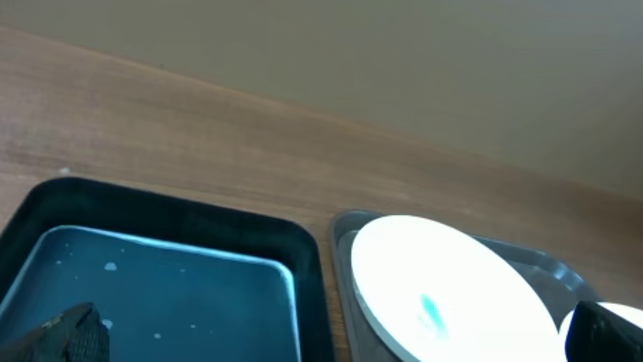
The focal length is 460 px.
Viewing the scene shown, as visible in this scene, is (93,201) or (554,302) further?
(554,302)

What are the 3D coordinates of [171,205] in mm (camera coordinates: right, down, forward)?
(-103, 17, 323)

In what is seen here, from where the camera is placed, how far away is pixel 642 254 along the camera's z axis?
637 mm

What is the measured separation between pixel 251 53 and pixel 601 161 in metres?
0.61

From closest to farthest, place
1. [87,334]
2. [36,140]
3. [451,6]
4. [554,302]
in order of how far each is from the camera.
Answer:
[87,334] < [36,140] < [554,302] < [451,6]

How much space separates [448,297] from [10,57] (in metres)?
0.49

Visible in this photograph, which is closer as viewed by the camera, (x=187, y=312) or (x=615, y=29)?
(x=187, y=312)

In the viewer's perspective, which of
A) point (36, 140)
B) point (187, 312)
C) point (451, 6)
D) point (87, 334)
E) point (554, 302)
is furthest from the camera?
point (451, 6)

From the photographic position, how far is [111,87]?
19.57 inches

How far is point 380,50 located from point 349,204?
0.24m

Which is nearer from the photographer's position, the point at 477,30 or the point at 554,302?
the point at 554,302

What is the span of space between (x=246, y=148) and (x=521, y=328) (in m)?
0.31

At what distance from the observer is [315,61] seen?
0.60 metres

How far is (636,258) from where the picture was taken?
0.62 meters

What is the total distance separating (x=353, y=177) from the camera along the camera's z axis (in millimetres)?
522

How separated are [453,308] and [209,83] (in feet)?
1.30

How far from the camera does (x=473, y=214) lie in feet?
1.81

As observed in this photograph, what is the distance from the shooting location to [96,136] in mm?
420

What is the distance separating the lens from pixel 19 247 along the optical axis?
0.900 feet

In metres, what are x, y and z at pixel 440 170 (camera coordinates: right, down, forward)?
(0.162, -0.015, 0.624)

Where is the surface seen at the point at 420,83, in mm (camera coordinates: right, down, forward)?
(138, -136, 635)

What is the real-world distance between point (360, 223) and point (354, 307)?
109 millimetres

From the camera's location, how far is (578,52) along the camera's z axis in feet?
2.10
